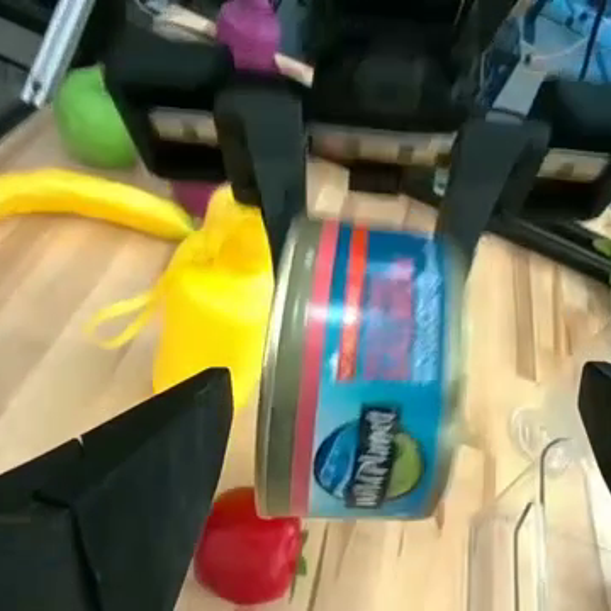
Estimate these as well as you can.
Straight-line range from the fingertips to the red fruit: 232mm.
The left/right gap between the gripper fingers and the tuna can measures 11mm to the left.
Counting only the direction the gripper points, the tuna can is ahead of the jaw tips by 14mm.
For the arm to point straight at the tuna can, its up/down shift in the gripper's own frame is 3mm up.
